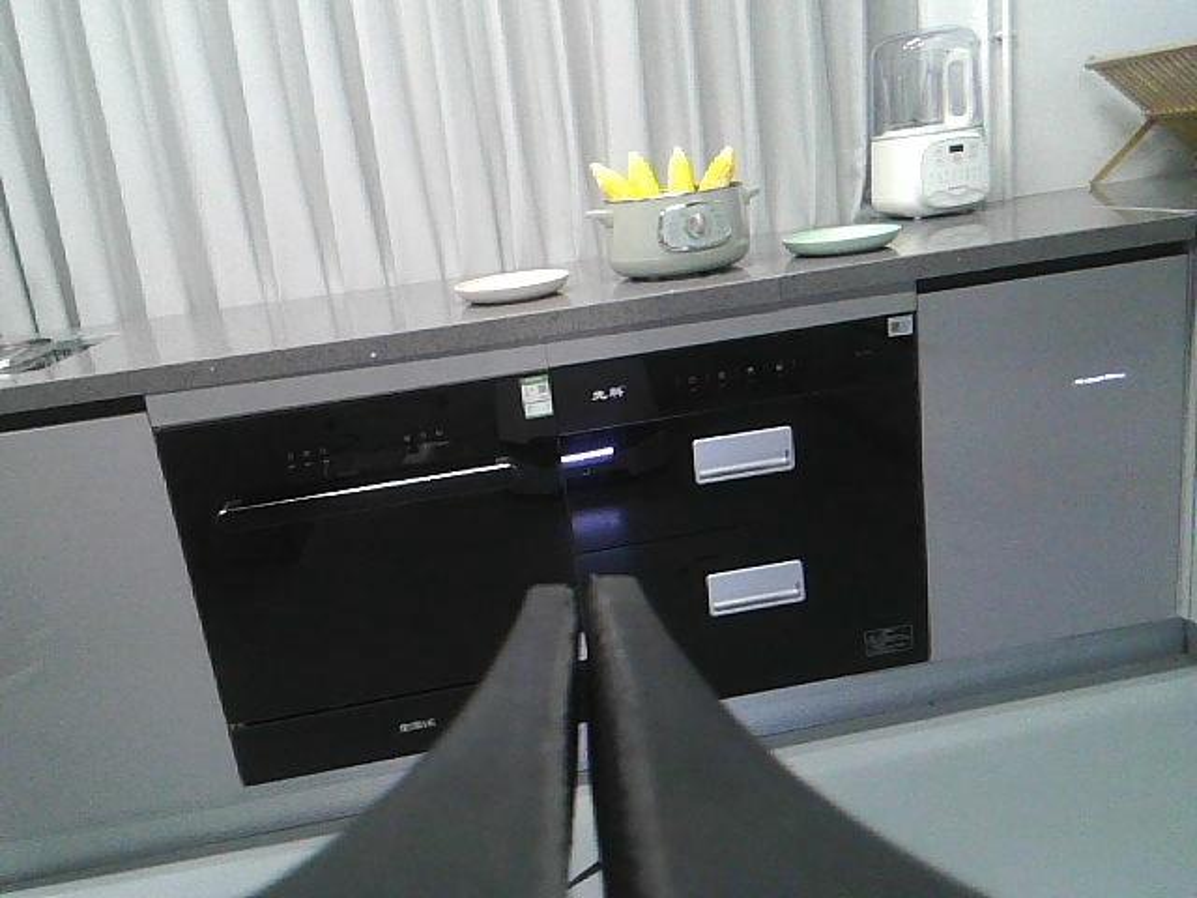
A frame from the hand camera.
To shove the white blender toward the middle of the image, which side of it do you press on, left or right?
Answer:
right
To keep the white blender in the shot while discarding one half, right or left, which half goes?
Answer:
left
